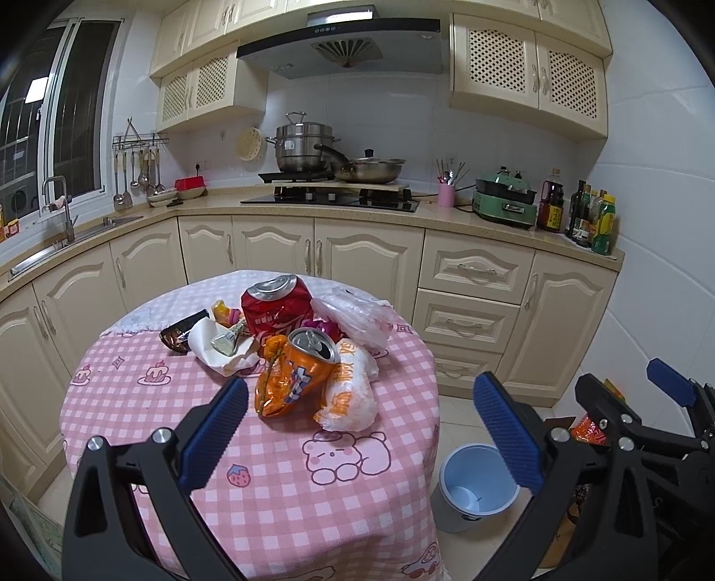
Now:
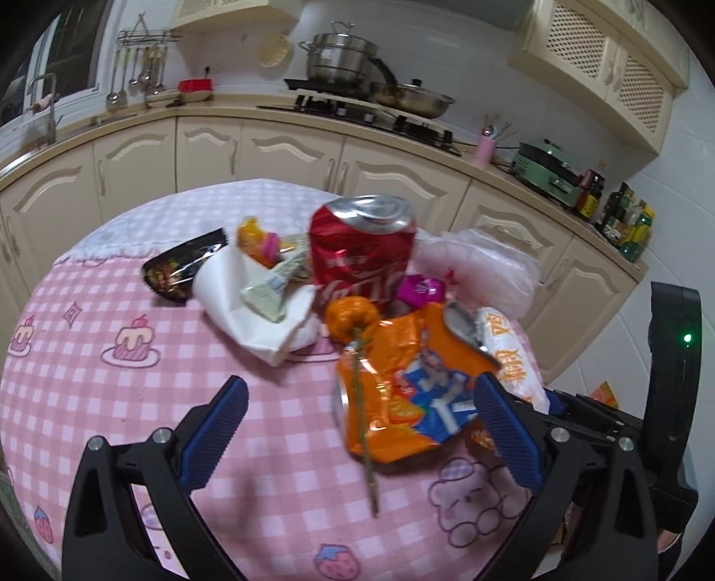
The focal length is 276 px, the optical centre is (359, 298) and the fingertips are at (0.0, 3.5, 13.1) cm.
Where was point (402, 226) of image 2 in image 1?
[287, 293]
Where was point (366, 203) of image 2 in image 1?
[269, 284]
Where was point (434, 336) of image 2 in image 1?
[289, 350]
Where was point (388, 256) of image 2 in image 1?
[294, 312]
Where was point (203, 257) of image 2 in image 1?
[194, 326]
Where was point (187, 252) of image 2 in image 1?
[186, 324]
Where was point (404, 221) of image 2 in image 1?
[288, 290]
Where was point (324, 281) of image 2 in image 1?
[256, 332]
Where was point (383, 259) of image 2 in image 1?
[291, 314]
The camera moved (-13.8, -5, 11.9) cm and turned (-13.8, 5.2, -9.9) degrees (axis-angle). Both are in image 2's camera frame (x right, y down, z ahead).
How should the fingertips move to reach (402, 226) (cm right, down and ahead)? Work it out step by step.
Match in image 1: (287, 293)
Lens distortion: small
With the camera's turn undone = (287, 293) rotated by (13.8, -5.2, 9.9) degrees = (264, 208)
Parallax in x = 264 − 402 = -138 px
Pixels from centre = 264 − 359 = -95 px
Depth = (focal length × move right − pixels from centre × move ahead) / parallax = (276 × (-13.8) − (-95) × 11.9) / (-138) = (-3808.8 − (-1130.5)) / (-138) = -2678.3 / (-138) = 19.4 cm
Right of the camera ≈ 3.1 cm
Down from the camera ≈ -5.3 cm
From the fingertips = (right, down, depth) − fingertips = (3.1, -5.3, 19.4) − (0.0, 3.5, 13.1) = (3.1, -8.8, 6.3) cm
Between the fingers? no
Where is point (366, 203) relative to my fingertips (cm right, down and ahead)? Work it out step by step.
Match in image 1: (269, 284)
Lens distortion: small
With the camera's turn undone = (269, 284) rotated by (13.8, -5.2, 9.9) degrees = (245, 194)
Parallax in x = 245 − 366 = -121 px
Pixels from centre = 245 − 359 = -114 px
Depth = (focal length × move right − pixels from centre × move ahead) / parallax = (276 × (-13.8) − (-114) × 11.9) / (-121) = (-3808.8 − (-1356.6)) / (-121) = -2452.2 / (-121) = 20.3 cm
Right of the camera ≈ 0.5 cm
Down from the camera ≈ -7.3 cm
From the fingertips = (right, down, depth) − fingertips = (0.5, -7.3, 20.3) − (0.0, 3.5, 13.1) = (0.5, -10.8, 7.2) cm
Between the fingers? no
